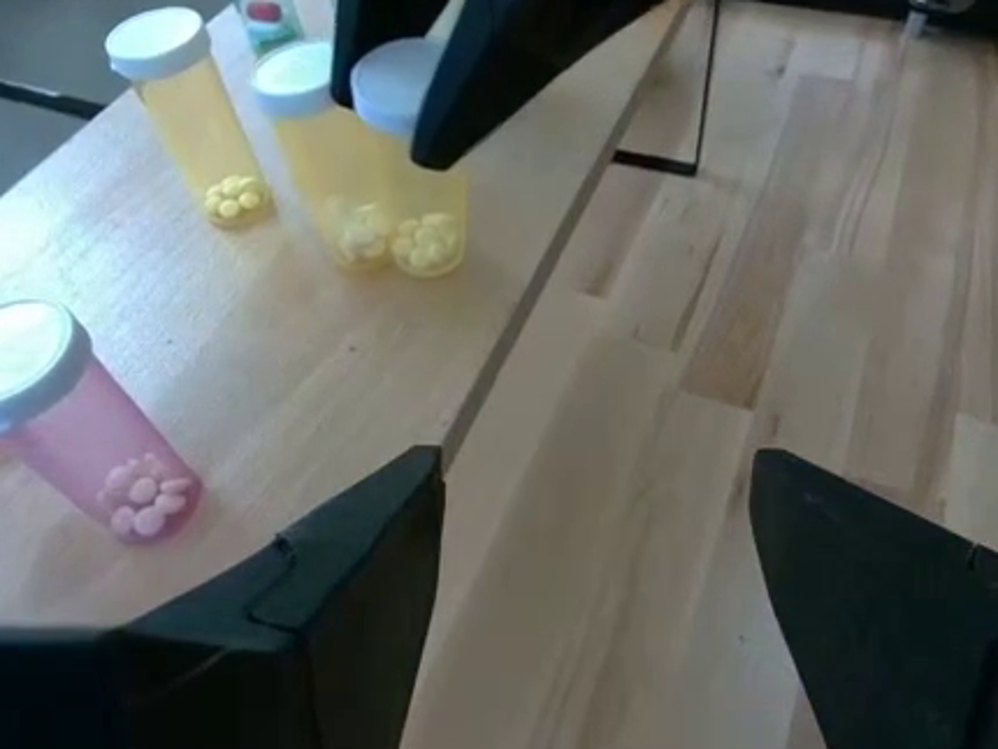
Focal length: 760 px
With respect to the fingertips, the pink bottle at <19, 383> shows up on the left side of the frame.
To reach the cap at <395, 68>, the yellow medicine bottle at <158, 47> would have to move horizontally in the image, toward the right.
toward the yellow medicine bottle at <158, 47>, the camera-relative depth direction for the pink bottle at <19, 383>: farther
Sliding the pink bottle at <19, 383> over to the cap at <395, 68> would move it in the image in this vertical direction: up.
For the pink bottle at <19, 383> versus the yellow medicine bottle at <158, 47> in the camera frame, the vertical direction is down.
